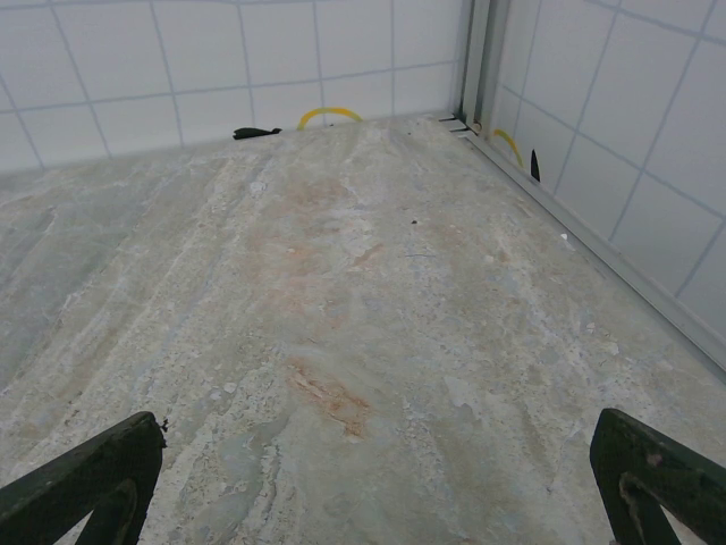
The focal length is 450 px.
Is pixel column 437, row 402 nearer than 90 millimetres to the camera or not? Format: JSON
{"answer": false}

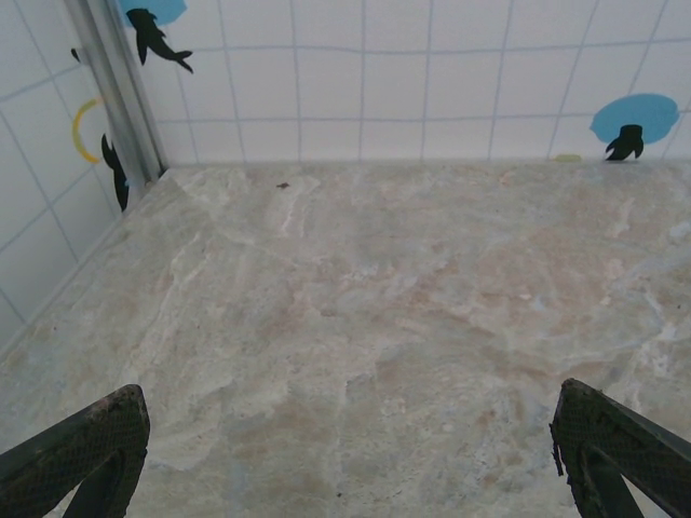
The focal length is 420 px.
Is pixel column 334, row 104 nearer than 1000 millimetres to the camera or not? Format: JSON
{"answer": true}

